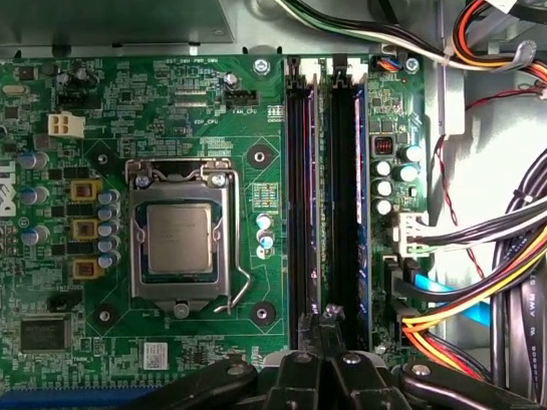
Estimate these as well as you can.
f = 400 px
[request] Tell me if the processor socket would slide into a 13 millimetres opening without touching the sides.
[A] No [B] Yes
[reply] [A] No
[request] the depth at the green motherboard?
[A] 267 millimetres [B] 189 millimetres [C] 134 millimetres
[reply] [B] 189 millimetres
